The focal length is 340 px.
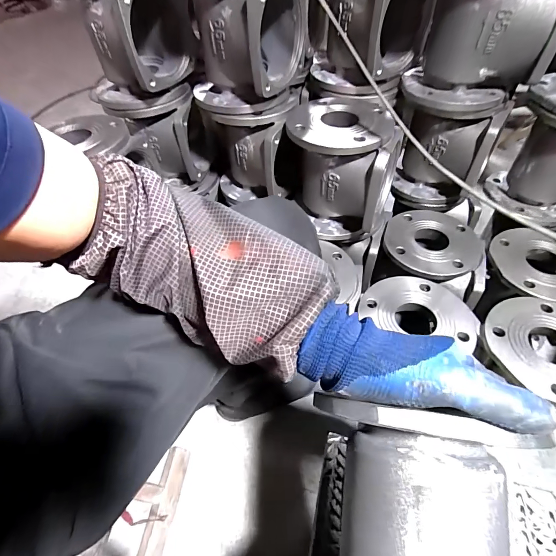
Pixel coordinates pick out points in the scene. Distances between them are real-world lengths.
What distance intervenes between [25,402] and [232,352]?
0.190 m

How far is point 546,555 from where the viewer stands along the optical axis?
1.170 ft

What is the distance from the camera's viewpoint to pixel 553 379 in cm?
47.3

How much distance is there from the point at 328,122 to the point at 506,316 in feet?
1.400

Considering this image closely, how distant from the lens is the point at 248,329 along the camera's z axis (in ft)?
0.798

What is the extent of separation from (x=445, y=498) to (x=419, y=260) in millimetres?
470

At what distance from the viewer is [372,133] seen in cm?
54.5

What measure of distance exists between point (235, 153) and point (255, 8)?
248mm

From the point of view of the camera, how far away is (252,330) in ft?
0.800

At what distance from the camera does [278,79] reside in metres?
0.605

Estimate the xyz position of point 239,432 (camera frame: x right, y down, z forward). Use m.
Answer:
(-0.071, 0.288, 0.636)

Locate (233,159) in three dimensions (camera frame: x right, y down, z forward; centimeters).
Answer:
(-9.1, -24.4, 70.4)

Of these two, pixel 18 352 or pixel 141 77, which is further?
pixel 141 77

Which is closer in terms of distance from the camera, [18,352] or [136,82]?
[18,352]

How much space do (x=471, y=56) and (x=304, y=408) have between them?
2.173 ft

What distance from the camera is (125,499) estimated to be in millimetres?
317

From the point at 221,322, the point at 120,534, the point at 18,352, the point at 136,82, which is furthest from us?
the point at 136,82

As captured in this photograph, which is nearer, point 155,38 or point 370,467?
point 370,467

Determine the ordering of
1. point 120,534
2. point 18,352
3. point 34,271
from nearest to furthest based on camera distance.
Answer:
point 18,352 → point 120,534 → point 34,271

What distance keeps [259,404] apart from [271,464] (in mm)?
132

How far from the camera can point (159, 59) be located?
679 millimetres

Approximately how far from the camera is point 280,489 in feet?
1.888

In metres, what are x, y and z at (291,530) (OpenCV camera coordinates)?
(0.022, 0.399, 0.539)
